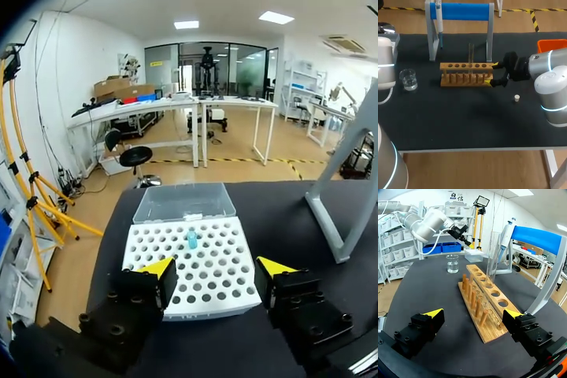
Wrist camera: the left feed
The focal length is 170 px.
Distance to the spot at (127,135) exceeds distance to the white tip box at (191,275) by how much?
2.68 m
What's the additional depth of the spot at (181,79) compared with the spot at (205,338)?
4.50 m
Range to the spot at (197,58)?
4.16 m
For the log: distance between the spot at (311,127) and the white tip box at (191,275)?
3.68 m
